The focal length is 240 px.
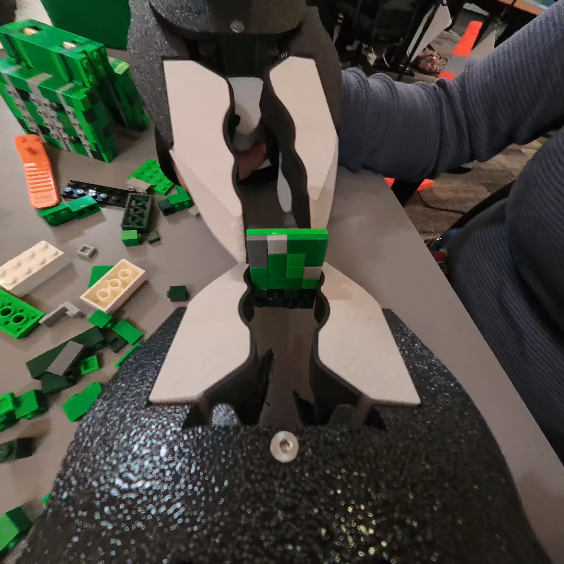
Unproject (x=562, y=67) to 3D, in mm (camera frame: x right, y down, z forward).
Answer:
(240, -183, 202)

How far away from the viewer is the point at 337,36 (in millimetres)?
2106

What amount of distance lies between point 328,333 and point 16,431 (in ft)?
0.501

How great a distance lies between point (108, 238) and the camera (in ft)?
0.553

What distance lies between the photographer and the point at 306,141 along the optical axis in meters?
0.106

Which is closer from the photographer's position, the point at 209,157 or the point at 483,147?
the point at 209,157

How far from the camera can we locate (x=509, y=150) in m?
2.226

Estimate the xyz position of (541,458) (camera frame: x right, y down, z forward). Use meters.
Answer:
(0.174, 0.118, 0.158)

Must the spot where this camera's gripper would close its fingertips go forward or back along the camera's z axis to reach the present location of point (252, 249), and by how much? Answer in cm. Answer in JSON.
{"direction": "back", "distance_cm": 4.8}

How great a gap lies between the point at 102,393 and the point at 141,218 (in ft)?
0.487

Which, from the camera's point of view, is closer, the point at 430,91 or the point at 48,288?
the point at 48,288

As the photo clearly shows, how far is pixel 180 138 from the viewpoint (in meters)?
0.097

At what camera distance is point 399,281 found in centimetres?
20.9

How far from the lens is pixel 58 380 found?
0.117m

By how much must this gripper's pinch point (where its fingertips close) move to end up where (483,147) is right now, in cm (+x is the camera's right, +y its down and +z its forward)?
(22.7, -14.3, 12.3)

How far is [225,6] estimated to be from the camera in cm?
10.7

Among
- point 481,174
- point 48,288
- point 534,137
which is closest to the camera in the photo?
point 48,288

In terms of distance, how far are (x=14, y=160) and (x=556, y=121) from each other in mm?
486

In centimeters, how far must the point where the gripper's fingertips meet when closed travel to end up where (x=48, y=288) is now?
14.4

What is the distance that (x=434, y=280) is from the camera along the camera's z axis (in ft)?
0.719

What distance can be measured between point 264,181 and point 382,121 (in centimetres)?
13.5

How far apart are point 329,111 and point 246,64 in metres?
0.052

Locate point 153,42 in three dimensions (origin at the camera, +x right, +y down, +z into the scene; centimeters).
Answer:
(-5.6, -10.4, 10.2)

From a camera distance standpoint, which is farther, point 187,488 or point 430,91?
point 430,91

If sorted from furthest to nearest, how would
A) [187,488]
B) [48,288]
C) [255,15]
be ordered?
[48,288] > [255,15] > [187,488]

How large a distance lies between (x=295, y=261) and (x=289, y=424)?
0.098 metres

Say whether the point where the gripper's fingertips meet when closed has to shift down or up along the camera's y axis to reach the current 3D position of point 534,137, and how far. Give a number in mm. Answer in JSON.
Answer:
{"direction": "up", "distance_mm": 146}
